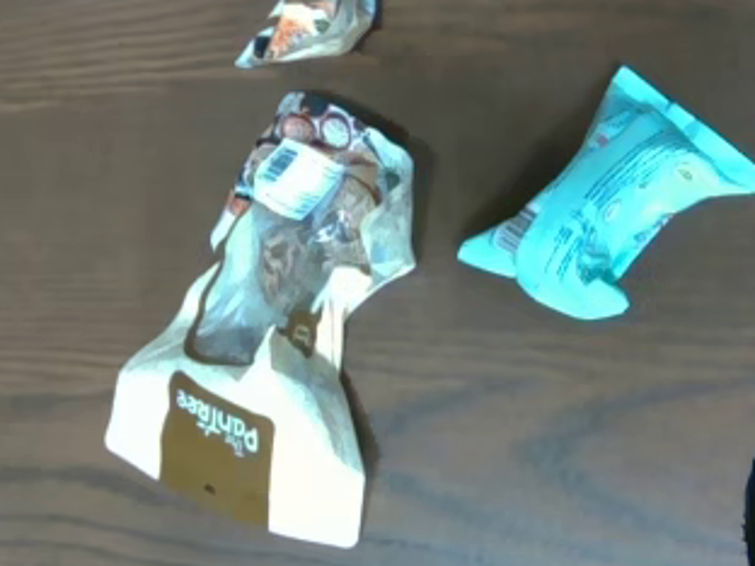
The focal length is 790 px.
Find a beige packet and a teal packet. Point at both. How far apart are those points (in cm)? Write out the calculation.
Beige packet: pixel (233, 422), depth ≈ 37.7 cm
Teal packet: pixel (652, 163), depth ≈ 34.8 cm
Difference in the image plane ≈ 22.4 cm
Depth difference = 37.7 - 34.8 = 2.9 cm
Total distance = sqrt(difference in the image plane^2 + depth difference^2) = sqrt(22.4^2 + 2.9^2) = 22.6 cm
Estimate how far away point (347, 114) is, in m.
0.413
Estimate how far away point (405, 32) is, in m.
0.457
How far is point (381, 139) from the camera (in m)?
0.399
